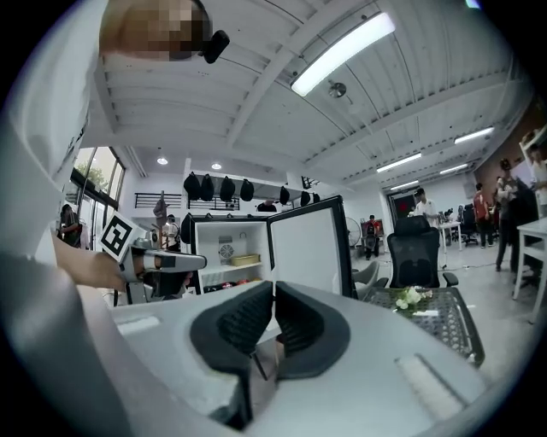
Query: I need to know: is the container @ x=245, y=260 over 5 feet from the camera? (Y/N)
Result: N
Query: Let me know the depth of pixel x=201, y=195. Report lengths in feet. A rough figure will do. Leave out the unit.
Result: 4
Query: Which is nearer in depth, pixel x=329, y=276 or pixel x=338, y=191?
Result: pixel x=329, y=276
Query: From the camera's point of view, is pixel x=341, y=128 more than 4 feet away? (Y/N)
Result: Y
